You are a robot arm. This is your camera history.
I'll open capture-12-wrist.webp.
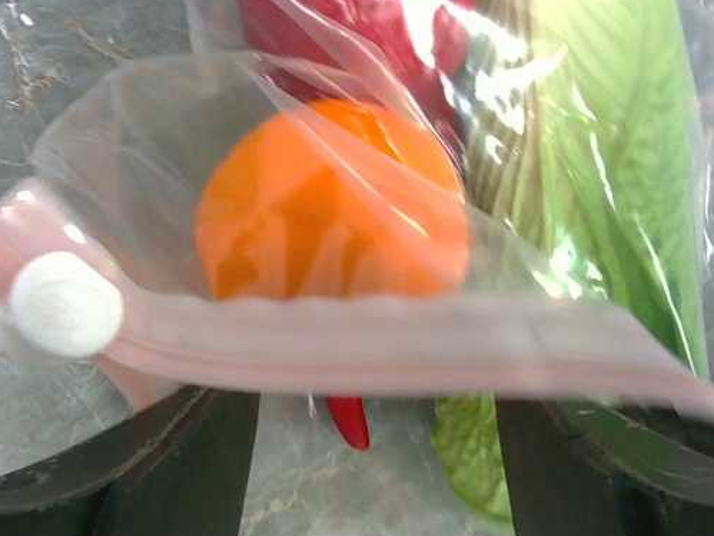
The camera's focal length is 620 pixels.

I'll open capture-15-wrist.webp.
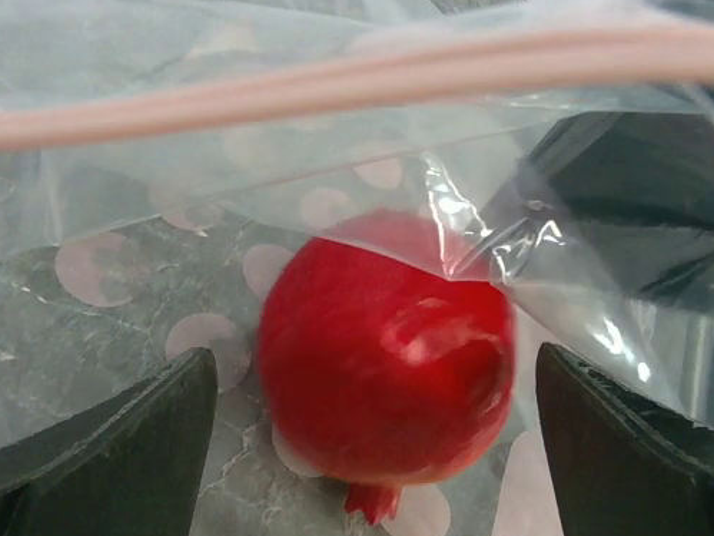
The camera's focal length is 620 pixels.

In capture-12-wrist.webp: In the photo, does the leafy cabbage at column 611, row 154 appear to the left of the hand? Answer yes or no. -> no
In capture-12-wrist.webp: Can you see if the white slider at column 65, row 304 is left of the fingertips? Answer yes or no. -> yes
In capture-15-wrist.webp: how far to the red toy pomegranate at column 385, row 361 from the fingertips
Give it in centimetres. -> About 0.6 cm from the red toy pomegranate at column 385, row 361.
